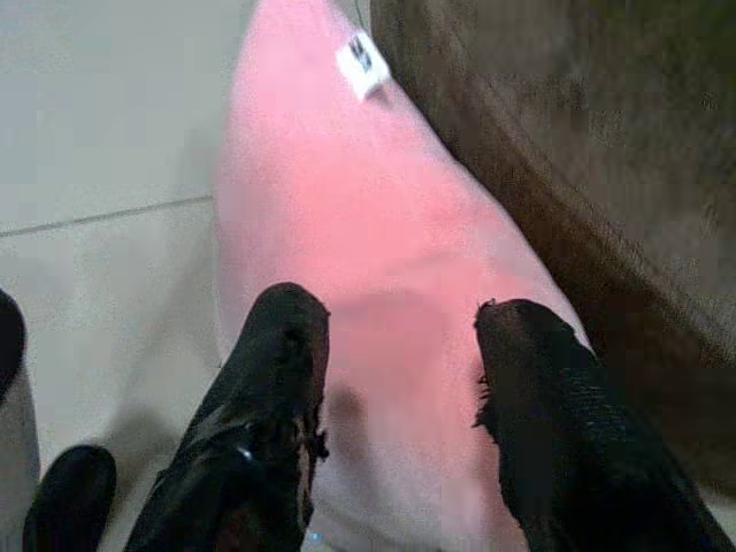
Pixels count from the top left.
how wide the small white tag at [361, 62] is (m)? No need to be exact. approximately 0.02m
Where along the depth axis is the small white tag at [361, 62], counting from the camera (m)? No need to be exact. approximately 0.20m
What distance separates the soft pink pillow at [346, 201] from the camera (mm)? approximately 187mm
